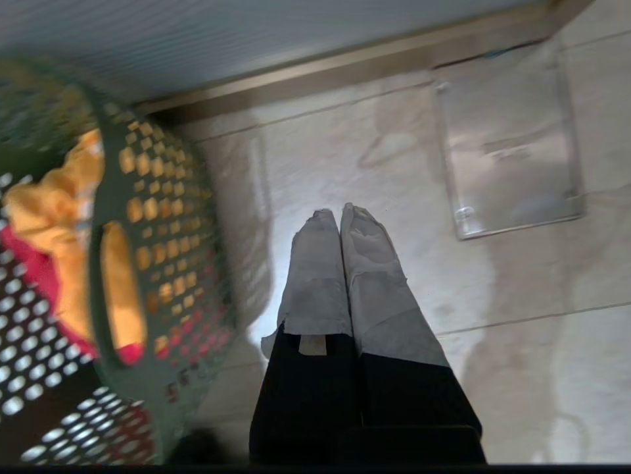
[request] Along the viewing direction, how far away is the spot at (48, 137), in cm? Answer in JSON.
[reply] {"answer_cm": 49.8}
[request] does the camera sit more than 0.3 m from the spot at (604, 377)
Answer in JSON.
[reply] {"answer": true}
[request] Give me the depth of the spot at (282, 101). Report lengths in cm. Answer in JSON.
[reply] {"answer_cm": 58.8}
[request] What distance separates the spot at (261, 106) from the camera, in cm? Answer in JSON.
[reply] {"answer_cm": 59.0}
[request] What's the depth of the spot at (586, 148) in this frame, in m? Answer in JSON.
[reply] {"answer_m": 0.542}
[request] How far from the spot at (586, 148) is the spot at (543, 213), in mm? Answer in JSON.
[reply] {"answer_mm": 94}
